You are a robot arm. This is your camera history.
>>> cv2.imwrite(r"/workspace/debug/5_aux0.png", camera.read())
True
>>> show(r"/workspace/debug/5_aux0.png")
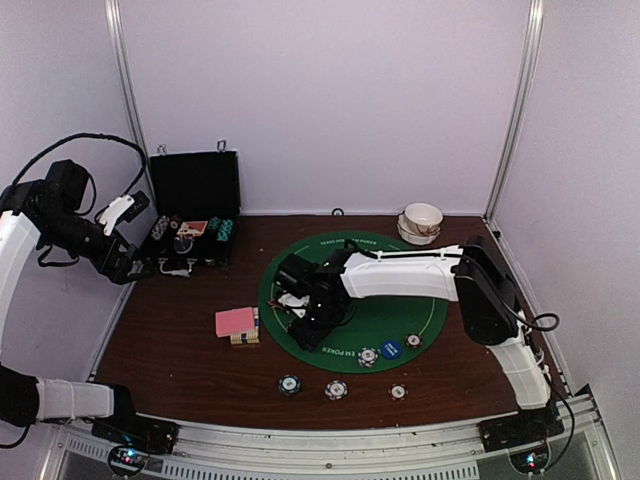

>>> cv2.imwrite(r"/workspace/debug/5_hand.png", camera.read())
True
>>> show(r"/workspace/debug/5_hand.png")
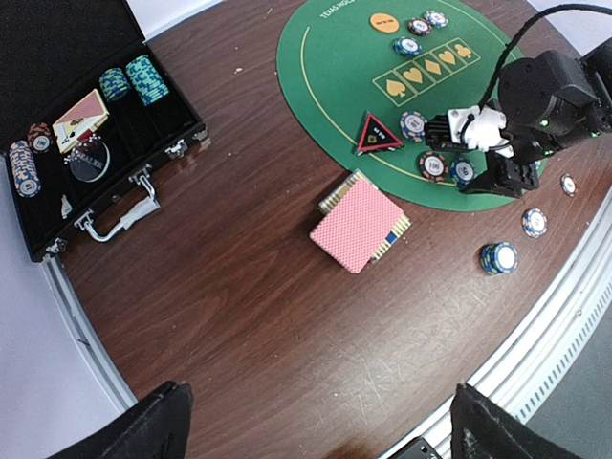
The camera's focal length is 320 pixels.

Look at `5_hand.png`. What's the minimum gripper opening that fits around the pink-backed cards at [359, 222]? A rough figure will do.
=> Probably around 4 inches.
